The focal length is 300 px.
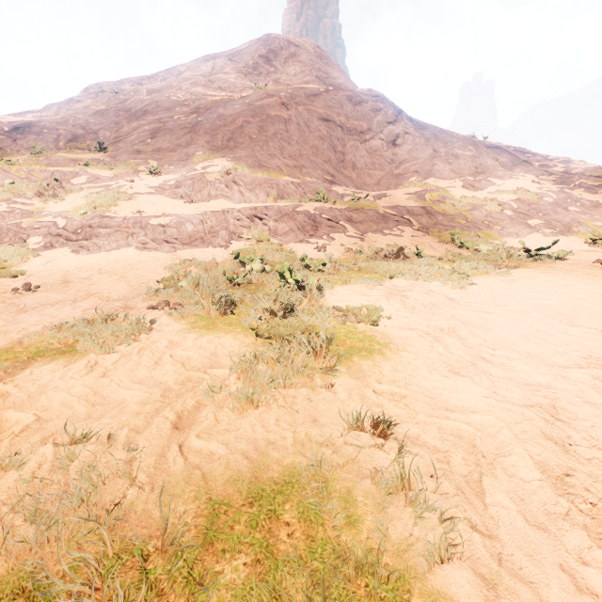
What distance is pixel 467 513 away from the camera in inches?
54.0

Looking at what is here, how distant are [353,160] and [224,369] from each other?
19276 millimetres

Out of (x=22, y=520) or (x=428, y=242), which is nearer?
(x=22, y=520)

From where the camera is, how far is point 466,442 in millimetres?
1809

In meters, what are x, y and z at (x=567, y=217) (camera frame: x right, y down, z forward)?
(12.05, -3.76, 13.60)

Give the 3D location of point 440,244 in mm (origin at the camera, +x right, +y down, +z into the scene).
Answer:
(4942, -2013, 10648)

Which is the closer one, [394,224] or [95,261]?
[95,261]

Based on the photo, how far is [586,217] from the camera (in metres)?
13.7

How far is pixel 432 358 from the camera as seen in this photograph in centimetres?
285

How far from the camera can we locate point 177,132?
17641mm

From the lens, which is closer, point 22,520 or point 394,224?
point 22,520

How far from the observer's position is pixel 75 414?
2.14 metres

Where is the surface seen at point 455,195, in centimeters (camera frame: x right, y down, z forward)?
(761, -520, 1480)

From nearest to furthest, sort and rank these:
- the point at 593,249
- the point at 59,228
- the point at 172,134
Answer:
the point at 59,228 → the point at 593,249 → the point at 172,134

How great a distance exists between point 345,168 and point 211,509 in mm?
19500

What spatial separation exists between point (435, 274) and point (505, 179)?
50.6 ft

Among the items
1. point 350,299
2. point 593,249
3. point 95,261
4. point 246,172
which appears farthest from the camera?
point 246,172

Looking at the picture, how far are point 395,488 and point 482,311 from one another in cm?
354

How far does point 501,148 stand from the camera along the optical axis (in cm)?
2125

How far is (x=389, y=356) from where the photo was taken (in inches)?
114

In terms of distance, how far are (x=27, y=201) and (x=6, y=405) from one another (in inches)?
500

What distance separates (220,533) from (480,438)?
1.52m

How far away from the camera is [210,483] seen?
1.56m
